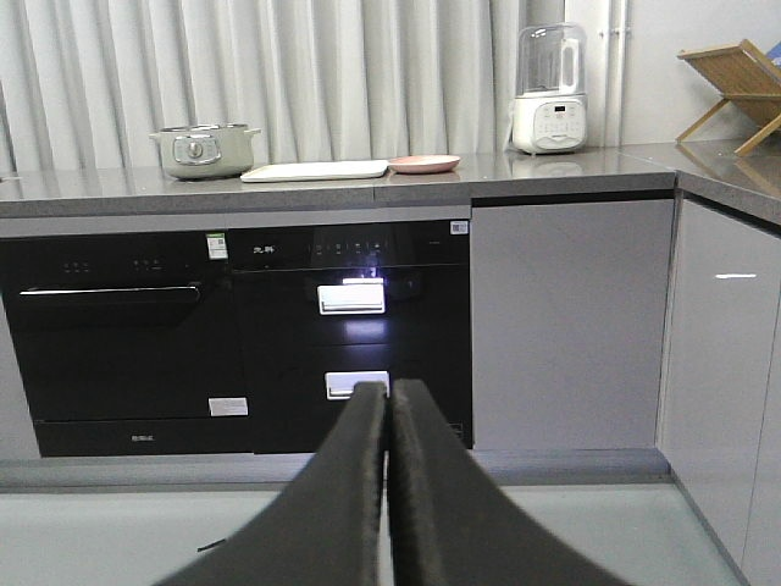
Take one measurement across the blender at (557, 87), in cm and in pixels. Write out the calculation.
Physical size ≈ 21.9 cm
Edge pixels: (516, 89), (584, 87)
Size in the image = sqrt((584 - 516)^2 + (89 - 87)^2) = 68 px
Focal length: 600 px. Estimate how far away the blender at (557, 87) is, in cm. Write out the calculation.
Depth = focal length * physical size / size in the image = 600 * 21.9 / 68 = 193.2 cm
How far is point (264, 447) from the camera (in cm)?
165.5
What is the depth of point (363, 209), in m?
1.434
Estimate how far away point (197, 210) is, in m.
1.448
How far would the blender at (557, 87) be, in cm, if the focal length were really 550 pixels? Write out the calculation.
Depth = focal length * physical size / size in the image = 550 * 21.9 / 68 = 177.1 cm
